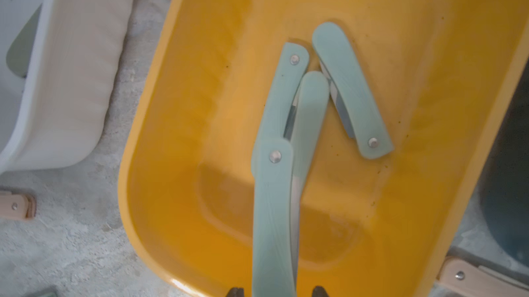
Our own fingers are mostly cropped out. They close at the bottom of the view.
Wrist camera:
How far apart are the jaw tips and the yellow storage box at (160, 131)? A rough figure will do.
about 4 inches
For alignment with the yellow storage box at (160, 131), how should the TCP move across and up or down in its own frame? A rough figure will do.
left by 3 inches and up by 2 inches
